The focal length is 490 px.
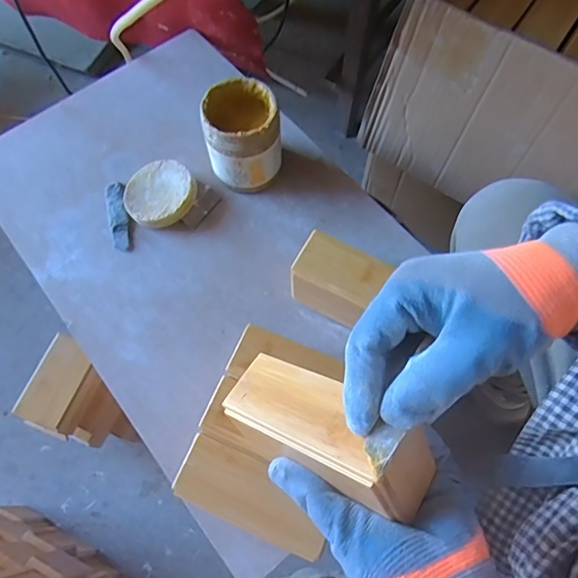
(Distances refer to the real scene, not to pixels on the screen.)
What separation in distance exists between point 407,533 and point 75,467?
0.712m

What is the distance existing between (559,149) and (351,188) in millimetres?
234

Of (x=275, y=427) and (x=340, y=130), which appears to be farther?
(x=340, y=130)

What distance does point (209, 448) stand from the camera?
39.6cm

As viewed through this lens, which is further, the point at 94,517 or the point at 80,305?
the point at 94,517

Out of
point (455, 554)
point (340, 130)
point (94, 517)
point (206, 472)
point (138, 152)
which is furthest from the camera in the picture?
point (340, 130)

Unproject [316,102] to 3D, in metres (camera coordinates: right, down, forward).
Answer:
(0.060, -0.412, 1.074)

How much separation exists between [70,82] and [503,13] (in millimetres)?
984

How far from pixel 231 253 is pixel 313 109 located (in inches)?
25.75

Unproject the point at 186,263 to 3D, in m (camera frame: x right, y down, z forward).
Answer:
(-0.115, -0.028, 0.544)

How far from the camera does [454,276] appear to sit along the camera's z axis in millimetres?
250

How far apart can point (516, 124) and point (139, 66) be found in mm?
488

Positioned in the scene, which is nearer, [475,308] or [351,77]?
[475,308]

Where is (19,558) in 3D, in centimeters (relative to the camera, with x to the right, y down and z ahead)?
(-32.3, 32.2, 58.2)

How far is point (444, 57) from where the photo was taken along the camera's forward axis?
1.780 ft

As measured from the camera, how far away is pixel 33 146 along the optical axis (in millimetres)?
614

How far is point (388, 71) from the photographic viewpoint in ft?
1.952

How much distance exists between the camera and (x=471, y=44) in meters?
0.517

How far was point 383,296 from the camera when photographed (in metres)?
0.262

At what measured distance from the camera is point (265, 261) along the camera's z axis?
0.543m

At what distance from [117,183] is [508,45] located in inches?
17.87

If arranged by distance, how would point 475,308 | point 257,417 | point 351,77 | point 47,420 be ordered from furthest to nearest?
point 351,77
point 47,420
point 257,417
point 475,308

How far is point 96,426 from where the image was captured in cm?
71.7
